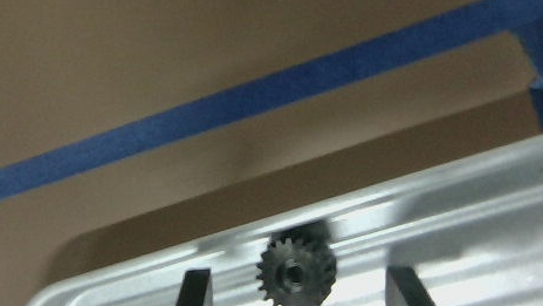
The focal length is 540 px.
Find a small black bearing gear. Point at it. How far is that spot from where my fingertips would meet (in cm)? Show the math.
Where the fingertips would meet: pixel (298, 302), depth ≈ 16.0 cm
Small black bearing gear: pixel (297, 266), depth ≈ 15.2 cm
Ahead = object depth - fingertip depth = 15.2 - 16.0 = -0.8 cm
Right of the fingertips ≈ -0.1 cm
Down from the fingertips ≈ -1.3 cm
Distance = √(ahead² + right² + down²) = √((-0.8)² + (-0.1)² + (-1.3)²) = 1.5 cm
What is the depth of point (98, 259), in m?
0.177
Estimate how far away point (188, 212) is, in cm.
16.8
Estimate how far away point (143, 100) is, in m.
0.166
